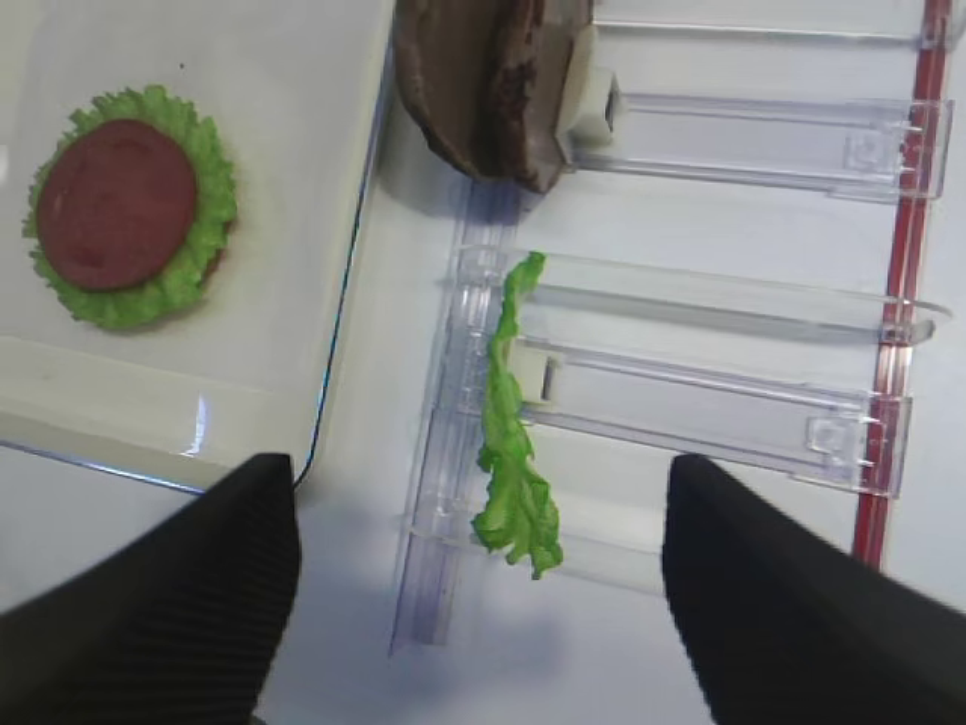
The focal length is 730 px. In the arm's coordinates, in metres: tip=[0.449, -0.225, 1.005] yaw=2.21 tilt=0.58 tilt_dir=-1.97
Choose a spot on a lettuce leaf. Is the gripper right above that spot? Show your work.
Lettuce leaf: at (513, 438)
Going straight down, the gripper lands at: (628, 452)
Gap right in the image ≈ -0.020 m
Gap up in the image ≈ 0.006 m
Image right, in the arm's axes = (cos(yaw), sin(yaw)) = (cos(2.21), sin(2.21)) = (-0.597, 0.803)
Image up, in the arm's axes = (-sin(yaw), cos(yaw)) = (-0.803, -0.597)
Move = gap right × image right + gap up × image up = -0.020 × (-0.597, 0.803) + 0.006 × (-0.803, -0.597) = (0.007, -0.020) m
New position = tip + move = (0.449, -0.225) + (0.007, -0.020) = (0.456, -0.245) m
Length of the move = √(0.007² + (-0.020)²) = 0.021 m
Lined up (within 0.02 m)? 0.021 ≥ 0.02, so no
